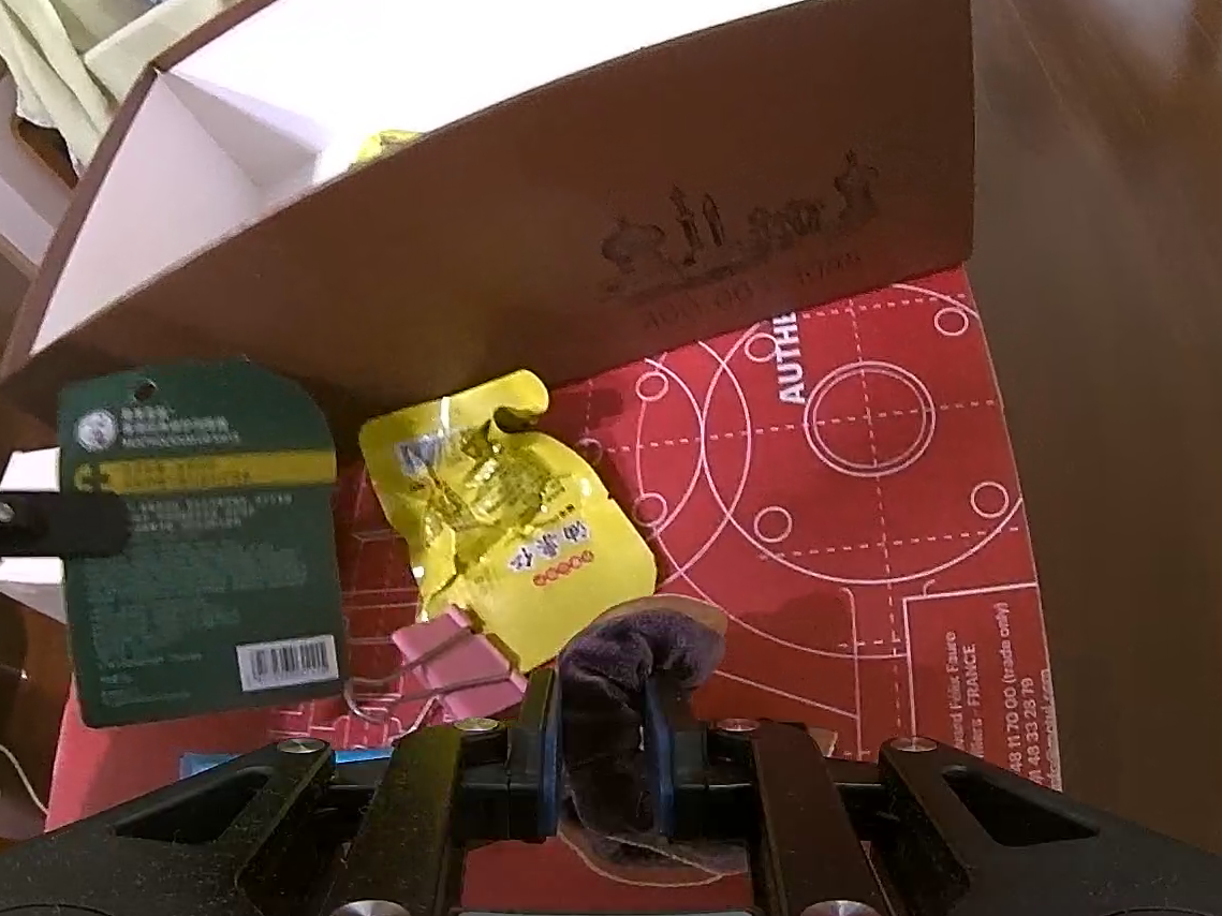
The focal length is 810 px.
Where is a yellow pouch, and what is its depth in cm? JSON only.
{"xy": [513, 532], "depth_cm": 25.1}
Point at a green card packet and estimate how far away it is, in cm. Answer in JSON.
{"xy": [221, 609], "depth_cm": 21.5}
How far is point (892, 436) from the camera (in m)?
0.238
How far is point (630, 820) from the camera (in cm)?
12.7
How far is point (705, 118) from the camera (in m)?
0.191
